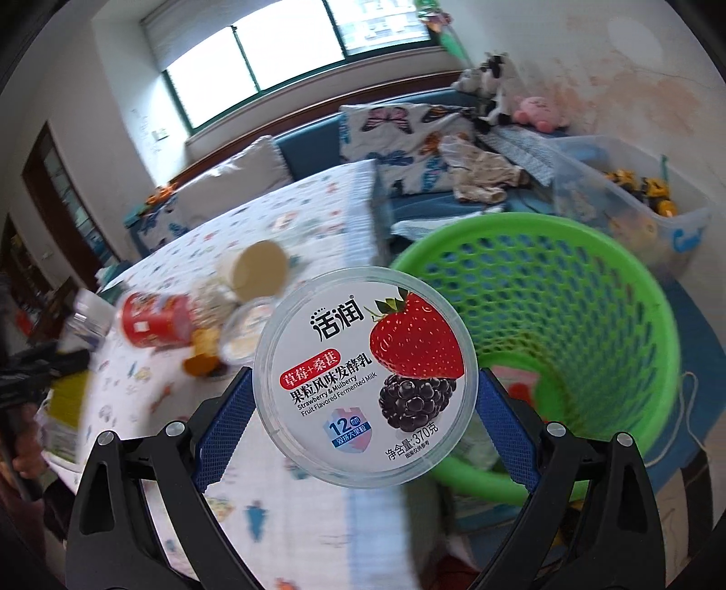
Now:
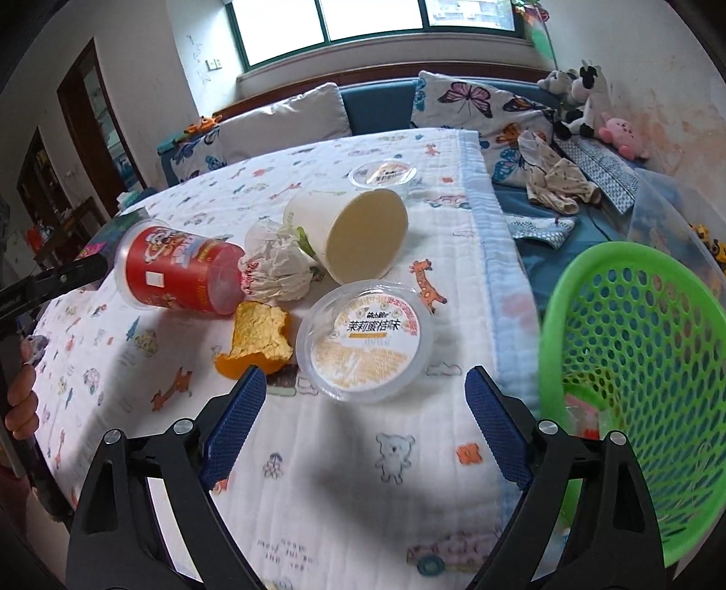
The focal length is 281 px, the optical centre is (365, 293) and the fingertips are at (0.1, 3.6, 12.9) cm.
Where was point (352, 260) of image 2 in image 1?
[252, 290]
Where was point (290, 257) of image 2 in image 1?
[216, 295]
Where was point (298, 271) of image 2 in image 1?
[222, 303]
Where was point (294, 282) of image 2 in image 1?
[222, 310]
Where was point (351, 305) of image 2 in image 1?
[247, 316]
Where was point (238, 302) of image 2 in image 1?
[193, 331]
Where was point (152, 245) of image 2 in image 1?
[136, 305]
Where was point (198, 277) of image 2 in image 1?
[167, 319]
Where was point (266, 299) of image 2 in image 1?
[209, 325]
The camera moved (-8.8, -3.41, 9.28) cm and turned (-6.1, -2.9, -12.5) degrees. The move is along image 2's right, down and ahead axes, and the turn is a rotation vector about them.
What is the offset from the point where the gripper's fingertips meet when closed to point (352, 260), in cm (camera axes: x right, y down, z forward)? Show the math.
Match in image 1: (252, 290)
Lens distortion: too large to triangulate
Depth by eye ≈ 18.4 cm
Right of the camera = (x − centre x) × depth ÷ focal length = (352 − 365) × 18.4 ÷ 281 = -0.9 cm
Down from the camera = (y − centre y) × depth ÷ focal length = (260 − 293) × 18.4 ÷ 281 = -2.2 cm
From the fingertips = (right, down, depth) − fingertips = (-0.9, -2.2, 18.4) − (0.1, 3.6, 12.9) = (-1.0, -5.8, 5.5) cm
Between the fingers? no
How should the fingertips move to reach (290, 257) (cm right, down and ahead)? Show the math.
Match in image 1: (216, 295)
Lens distortion: too large to triangulate
Depth by eye ≈ 16.6 cm
Right of the camera ≈ -4.6 cm
Down from the camera ≈ -2.2 cm
From the fingertips = (right, down, depth) − fingertips = (-4.6, -2.2, 16.6) − (0.1, 3.6, 12.9) = (-4.7, -5.8, 3.7) cm
Between the fingers? no
